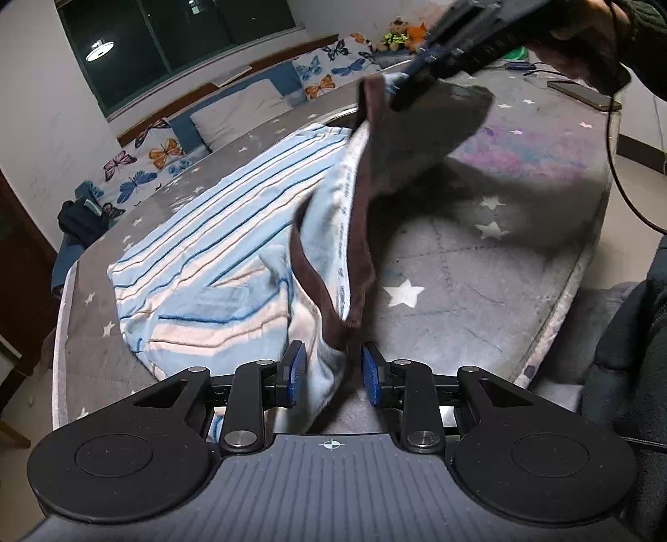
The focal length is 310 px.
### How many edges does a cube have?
A cube has 12 edges.

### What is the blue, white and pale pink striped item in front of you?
It is a striped piece of clothing with a pocket.

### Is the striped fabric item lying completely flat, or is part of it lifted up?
Part of it is lifted up off the surface.

### Please tell me the depth of the butterfly-printed cushions located at (321, 73) as seen from the camera.
About 175.4 centimeters.

### Let me know the depth of the grey star-printed mattress cover located at (459, 271).
About 18.7 centimeters.

### I'm wondering how far the grey star-printed mattress cover located at (459, 271) is from the plain grey pillow located at (238, 113).
About 182.8 centimeters.

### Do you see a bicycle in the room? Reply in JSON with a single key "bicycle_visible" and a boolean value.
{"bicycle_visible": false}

